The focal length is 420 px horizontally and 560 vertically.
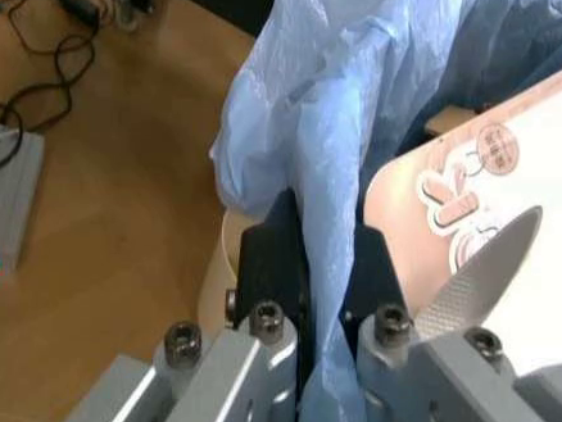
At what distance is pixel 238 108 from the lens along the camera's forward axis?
14.9 centimetres

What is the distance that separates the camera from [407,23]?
127mm

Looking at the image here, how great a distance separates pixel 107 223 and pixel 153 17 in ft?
2.150

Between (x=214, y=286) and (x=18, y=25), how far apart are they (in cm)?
81.0

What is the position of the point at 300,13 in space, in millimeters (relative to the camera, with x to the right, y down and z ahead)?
(7, -54, 152)

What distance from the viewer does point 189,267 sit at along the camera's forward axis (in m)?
1.018

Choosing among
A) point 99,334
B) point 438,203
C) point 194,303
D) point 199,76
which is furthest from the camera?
point 199,76

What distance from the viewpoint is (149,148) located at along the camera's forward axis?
113.0 centimetres

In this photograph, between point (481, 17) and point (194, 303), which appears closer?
point (481, 17)

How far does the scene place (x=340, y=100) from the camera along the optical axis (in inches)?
4.35

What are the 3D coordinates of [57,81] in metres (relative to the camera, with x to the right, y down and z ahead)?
(-0.596, -0.259, 1.087)

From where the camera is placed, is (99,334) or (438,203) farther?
(99,334)

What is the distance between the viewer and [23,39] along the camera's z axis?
3.604 feet

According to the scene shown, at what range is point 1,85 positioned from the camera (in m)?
1.005

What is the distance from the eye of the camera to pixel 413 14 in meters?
0.131

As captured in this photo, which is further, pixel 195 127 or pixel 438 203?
pixel 195 127

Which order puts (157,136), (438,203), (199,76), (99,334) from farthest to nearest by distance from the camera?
(199,76), (157,136), (99,334), (438,203)

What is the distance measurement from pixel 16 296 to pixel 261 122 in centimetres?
85.6

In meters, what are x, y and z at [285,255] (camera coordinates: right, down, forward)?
(0.001, 0.009, 0.114)

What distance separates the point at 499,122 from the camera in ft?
0.461

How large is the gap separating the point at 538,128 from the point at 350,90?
0.234 ft

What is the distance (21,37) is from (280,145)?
1225mm

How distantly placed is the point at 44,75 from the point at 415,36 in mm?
1178
